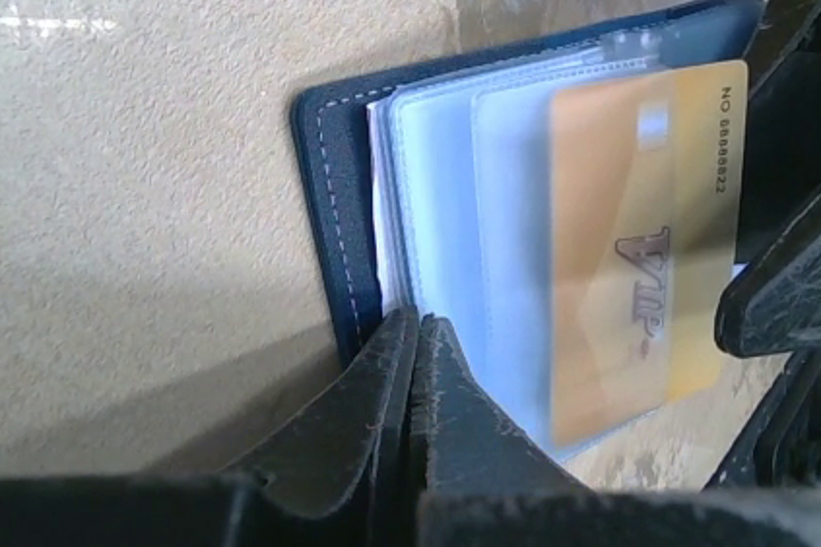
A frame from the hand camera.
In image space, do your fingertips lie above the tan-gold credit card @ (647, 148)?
No

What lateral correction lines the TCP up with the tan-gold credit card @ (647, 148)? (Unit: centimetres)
Right: 4.9 cm

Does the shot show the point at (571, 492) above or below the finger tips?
Below

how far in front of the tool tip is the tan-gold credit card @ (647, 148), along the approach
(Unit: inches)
Around 1.5 in

